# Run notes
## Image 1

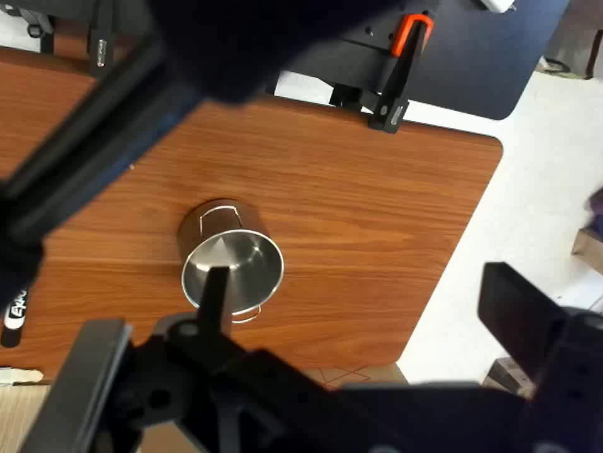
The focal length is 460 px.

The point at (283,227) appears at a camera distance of 48 cm.
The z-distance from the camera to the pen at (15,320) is 42 cm.
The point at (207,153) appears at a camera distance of 41 cm.
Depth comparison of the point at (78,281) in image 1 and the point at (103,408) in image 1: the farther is the point at (78,281) in image 1.
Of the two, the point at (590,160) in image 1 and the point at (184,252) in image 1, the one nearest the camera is the point at (184,252) in image 1.
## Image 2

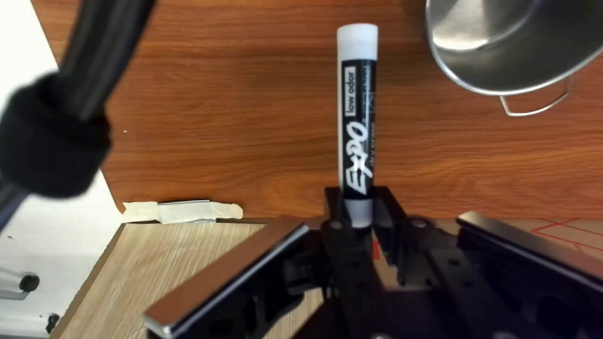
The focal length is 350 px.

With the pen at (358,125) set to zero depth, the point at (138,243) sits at 17 cm.
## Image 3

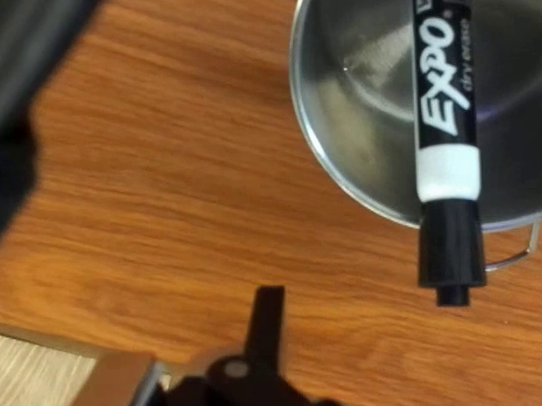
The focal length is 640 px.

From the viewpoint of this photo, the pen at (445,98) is 16 cm away.
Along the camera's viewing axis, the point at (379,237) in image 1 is 53 cm out.
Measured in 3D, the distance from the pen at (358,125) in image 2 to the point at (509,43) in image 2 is 14 cm.
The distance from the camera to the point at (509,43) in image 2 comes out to 22 cm.
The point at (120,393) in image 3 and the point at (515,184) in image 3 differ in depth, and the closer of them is the point at (120,393) in image 3.
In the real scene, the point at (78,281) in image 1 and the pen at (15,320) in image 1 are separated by 6 cm, point to point.
